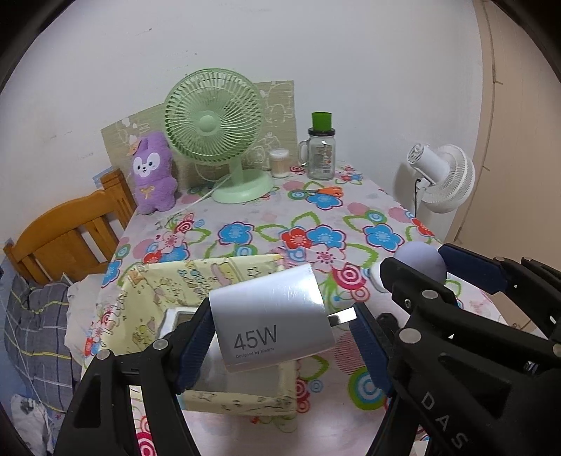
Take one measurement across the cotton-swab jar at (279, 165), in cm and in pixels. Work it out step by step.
Real span ≈ 8.6 cm
Edge pixels: (278, 148), (280, 178)
Apparent span = √((280 − 278)² + (178 − 148)²) = 30 px
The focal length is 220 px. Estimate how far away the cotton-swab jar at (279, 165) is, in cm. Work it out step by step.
Distance from the camera = focal length × real span / apparent span = 220 × 8.6 / 30 = 63.1 cm
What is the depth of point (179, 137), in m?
0.37
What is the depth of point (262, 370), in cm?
21.7
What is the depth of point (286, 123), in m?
0.58
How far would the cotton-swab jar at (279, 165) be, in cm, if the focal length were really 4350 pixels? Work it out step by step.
Distance from the camera = focal length × real span / apparent span = 4350 × 8.6 / 30 = 1247.0 cm
